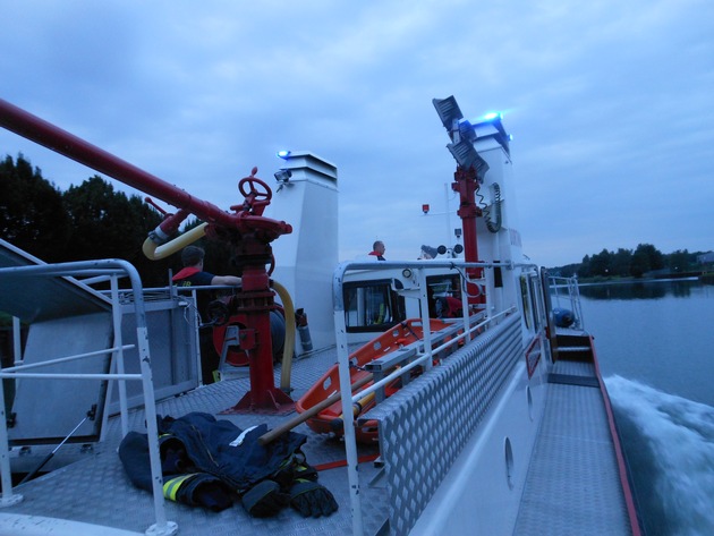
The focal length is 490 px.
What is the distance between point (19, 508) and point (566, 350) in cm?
948

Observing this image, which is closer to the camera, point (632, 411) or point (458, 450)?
point (458, 450)

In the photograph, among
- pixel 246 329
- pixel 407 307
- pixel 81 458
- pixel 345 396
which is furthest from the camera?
pixel 407 307

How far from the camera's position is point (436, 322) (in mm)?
5102

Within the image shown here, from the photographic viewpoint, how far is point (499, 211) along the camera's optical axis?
645cm

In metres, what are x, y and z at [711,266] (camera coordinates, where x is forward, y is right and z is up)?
(23.02, 16.71, 0.05)

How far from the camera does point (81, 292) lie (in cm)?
330

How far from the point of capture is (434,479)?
2156 mm

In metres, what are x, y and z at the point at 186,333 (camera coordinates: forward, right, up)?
(5.06, -1.77, -0.68)

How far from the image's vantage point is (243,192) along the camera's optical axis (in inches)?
153

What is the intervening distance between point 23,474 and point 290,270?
4.67 metres

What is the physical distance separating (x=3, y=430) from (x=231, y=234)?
1.84 metres

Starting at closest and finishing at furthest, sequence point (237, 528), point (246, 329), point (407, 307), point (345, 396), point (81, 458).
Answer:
point (345, 396)
point (237, 528)
point (81, 458)
point (246, 329)
point (407, 307)

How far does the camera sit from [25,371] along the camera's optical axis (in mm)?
3453

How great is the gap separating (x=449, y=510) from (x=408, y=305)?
18.5 ft

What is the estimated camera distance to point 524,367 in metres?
5.08

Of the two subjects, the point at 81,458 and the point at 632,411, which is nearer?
the point at 81,458

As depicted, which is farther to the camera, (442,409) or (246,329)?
(246,329)

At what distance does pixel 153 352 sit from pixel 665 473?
19.4ft

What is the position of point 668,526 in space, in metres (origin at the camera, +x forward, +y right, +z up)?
(4.50, 2.87, -2.38)

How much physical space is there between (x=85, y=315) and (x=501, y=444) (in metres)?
3.08

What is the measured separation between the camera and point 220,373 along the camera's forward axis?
5555 millimetres

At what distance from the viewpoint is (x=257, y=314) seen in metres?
3.77
